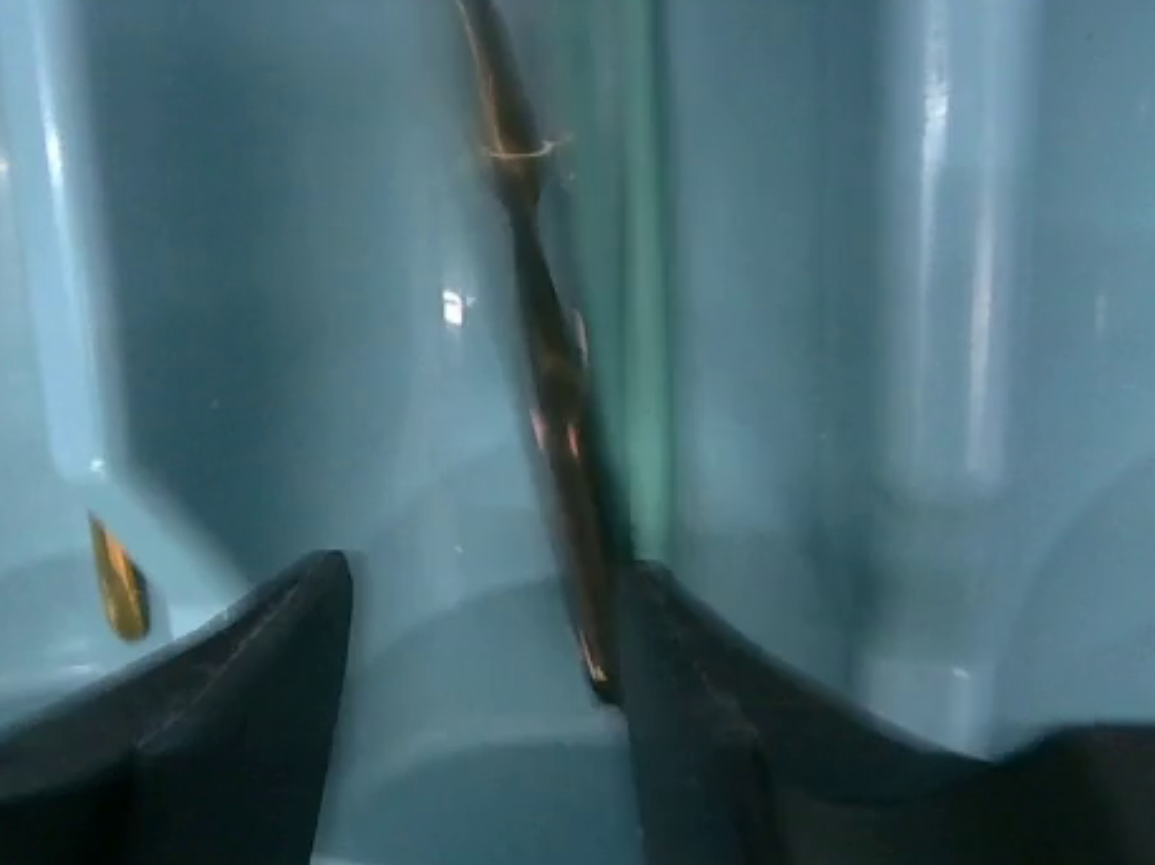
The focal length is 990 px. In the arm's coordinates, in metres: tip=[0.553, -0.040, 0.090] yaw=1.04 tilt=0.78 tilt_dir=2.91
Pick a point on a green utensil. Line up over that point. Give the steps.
Green utensil: pixel (624, 147)
Going straight down, the gripper lands at: (558, 518)
Error right in the picture ≈ 0.013 m
Error up in the picture ≈ 0.069 m
Picture right, in the arm's axes = (cos(yaw), sin(yaw)) = (cos(1.04), sin(1.04)) = (0.506, 0.862)
Picture up, in the arm's axes = (-sin(yaw), cos(yaw)) = (-0.862, 0.506)
Move = error right * picture right + error up * picture up = 0.013 * (0.506, 0.862) + 0.069 * (-0.862, 0.506) = (-0.053, 0.046) m
Target = tip + move = (0.553, -0.040) + (-0.053, 0.046) = (0.500, 0.006) m
Distance to move = sqrt((-0.053)^2 + 0.046^2) = 0.070 m
Lined up already (within 0.02 m)? 0.070 >= 0.02, so no
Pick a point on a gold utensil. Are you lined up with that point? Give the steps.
Gold utensil: pixel (543, 326)
Going straight down, the gripper lands at: (558, 518)
Error right in the picture ≈ -0.003 m
Error up in the picture ≈ 0.038 m
Picture right, in the arm's axes = (cos(yaw), sin(yaw)) = (cos(1.04), sin(1.04)) = (0.506, 0.862)
Picture up, in the arm's axes = (-sin(yaw), cos(yaw)) = (-0.862, 0.506)
Move = error right * picture right + error up * picture up = -0.003 * (0.506, 0.862) + 0.038 * (-0.862, 0.506) = (-0.034, 0.017) m
Target = tip + move = (0.553, -0.040) + (-0.034, 0.017) = (0.519, -0.023) m
Distance to move = sqrt((-0.034)^2 + 0.017^2) = 0.038 m
Lined up (within 0.02 m)? 0.038 >= 0.02, so no
